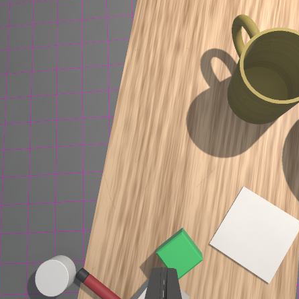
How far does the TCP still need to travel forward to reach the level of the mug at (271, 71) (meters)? 0.23 meters more.
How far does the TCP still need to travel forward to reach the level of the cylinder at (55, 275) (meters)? 0.15 meters more.
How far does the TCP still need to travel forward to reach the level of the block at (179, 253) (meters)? 0.14 meters more.
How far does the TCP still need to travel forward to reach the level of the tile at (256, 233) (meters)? 0.17 meters more.
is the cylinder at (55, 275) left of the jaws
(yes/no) yes
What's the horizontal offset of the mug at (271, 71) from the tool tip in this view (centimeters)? I'd say 12 centimeters right.
